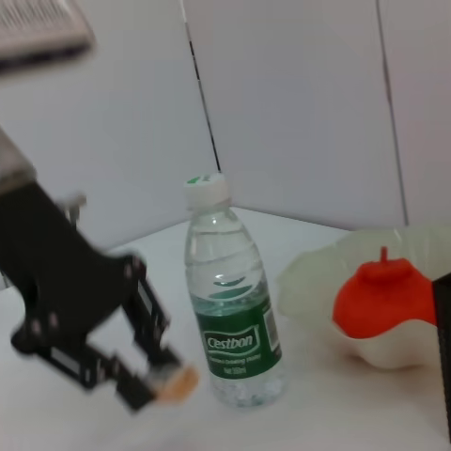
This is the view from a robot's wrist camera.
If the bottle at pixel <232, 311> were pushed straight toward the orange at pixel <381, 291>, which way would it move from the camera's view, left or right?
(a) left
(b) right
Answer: (b) right
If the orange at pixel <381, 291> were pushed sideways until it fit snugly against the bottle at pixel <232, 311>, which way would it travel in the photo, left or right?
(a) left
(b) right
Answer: (a) left
